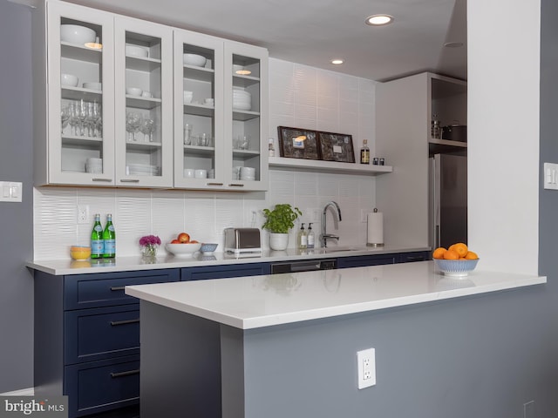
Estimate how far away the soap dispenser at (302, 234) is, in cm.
428.3
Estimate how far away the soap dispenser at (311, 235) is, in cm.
428.5
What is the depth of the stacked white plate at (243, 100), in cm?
375.2
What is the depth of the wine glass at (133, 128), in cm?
327.2
